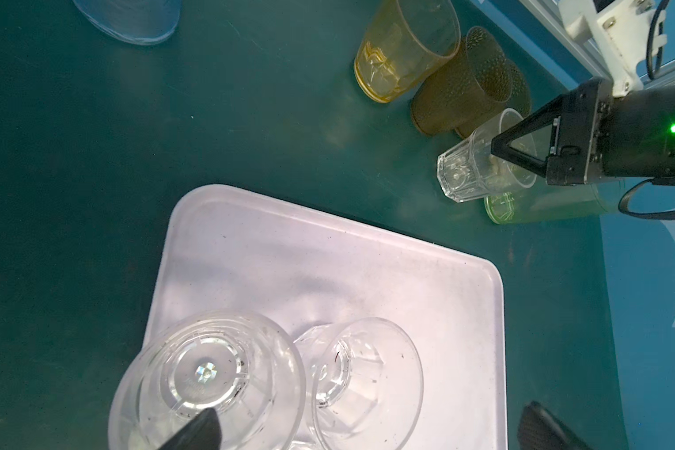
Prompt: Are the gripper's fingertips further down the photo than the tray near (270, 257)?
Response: Yes.

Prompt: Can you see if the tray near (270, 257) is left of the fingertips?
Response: yes

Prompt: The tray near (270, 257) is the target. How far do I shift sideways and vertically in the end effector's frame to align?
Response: Go 3.1 in to the left and 1.2 in down.

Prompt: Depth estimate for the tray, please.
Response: The camera's distance to the tray comes out to 9.7 in.

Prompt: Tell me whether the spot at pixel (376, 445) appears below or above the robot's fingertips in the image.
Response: In the image, the spot at pixel (376, 445) is below the robot's fingertips.

